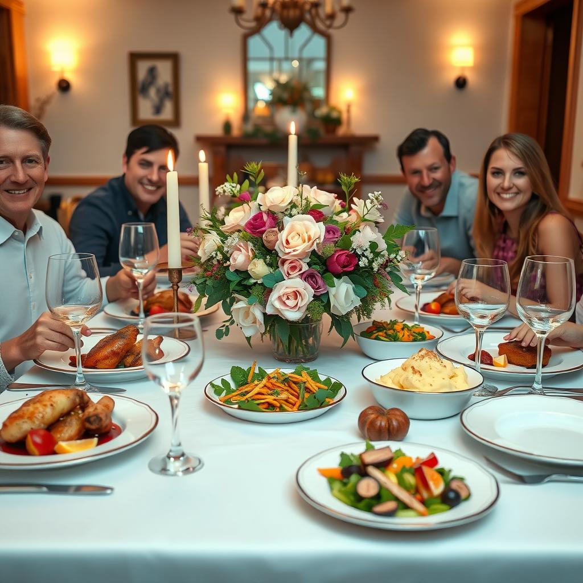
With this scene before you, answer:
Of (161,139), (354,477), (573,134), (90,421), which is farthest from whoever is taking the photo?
(573,134)

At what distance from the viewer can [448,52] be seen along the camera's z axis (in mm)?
6027

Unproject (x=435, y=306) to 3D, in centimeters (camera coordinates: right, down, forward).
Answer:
(40, 4, 180)

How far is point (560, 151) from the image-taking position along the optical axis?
5.50 metres

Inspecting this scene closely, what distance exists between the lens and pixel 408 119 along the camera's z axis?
6148mm

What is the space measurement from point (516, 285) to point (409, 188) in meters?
1.24

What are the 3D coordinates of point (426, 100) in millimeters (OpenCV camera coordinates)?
(1277, -1804, 6105)

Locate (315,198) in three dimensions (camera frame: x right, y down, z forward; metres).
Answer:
(0.05, -0.20, 1.37)

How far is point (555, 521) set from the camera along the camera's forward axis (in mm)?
789

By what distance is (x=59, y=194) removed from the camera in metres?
6.25

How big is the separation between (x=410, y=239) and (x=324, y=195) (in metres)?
0.32

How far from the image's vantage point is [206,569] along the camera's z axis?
740mm

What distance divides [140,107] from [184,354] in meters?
5.73

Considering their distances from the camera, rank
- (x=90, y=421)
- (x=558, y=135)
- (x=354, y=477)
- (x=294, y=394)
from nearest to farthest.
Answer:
(x=354, y=477)
(x=90, y=421)
(x=294, y=394)
(x=558, y=135)

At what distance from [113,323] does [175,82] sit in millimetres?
4803

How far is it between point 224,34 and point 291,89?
32.2 inches

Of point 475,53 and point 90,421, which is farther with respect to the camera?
point 475,53

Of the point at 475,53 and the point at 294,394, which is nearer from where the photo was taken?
the point at 294,394

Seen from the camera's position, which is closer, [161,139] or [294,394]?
[294,394]

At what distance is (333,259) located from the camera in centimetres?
128

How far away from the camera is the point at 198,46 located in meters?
6.02

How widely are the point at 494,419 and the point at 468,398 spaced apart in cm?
6

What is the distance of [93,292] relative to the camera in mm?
1262
